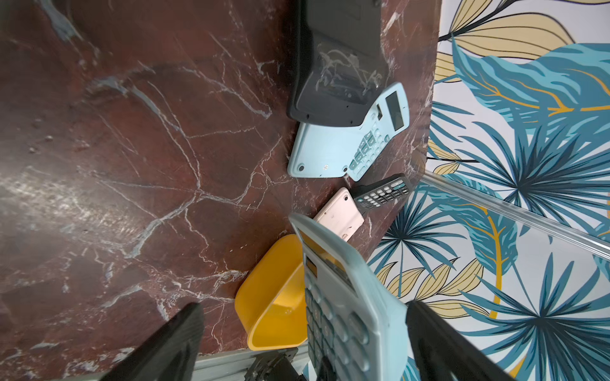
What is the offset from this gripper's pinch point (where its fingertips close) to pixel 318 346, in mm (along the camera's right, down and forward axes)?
(11, 64, 72)

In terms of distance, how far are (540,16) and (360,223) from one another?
0.45m

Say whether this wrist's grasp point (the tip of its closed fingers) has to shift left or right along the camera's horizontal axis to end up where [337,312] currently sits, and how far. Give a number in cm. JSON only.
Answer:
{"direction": "right", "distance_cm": 2.0}

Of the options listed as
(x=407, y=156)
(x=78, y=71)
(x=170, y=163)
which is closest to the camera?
(x=78, y=71)

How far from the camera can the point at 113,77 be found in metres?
0.14

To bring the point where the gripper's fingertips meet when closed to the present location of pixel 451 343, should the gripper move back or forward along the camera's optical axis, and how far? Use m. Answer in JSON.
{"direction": "back", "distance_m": 0.027}

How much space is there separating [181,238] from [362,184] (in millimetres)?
372

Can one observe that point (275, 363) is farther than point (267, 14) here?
Yes

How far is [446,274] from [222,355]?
73.3 centimetres

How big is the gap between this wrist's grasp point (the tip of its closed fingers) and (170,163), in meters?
0.17

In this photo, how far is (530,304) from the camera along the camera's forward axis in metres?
0.63

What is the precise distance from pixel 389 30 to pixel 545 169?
59.2 centimetres

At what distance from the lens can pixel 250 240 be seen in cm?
30.0

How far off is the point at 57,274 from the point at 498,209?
1058 millimetres

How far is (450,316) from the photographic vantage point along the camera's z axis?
0.68 meters

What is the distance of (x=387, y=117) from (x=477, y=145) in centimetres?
46.3

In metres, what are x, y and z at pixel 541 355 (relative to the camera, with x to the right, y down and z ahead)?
(0.640, 0.418, 0.575)

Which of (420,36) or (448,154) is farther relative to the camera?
(448,154)

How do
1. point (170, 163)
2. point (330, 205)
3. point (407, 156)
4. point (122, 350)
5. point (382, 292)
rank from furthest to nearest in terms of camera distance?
point (407, 156), point (330, 205), point (122, 350), point (170, 163), point (382, 292)

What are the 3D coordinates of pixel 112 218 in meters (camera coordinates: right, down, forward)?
(-0.156, 0.022, 0.174)

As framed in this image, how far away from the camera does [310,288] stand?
0.549ft

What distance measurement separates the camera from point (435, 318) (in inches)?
3.14

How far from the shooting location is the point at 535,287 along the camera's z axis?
2.096ft

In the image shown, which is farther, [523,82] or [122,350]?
[523,82]

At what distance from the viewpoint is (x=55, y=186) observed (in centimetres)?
14.3

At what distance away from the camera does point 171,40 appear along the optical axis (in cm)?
15.4

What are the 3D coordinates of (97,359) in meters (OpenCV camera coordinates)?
(-0.209, 0.161, 0.215)
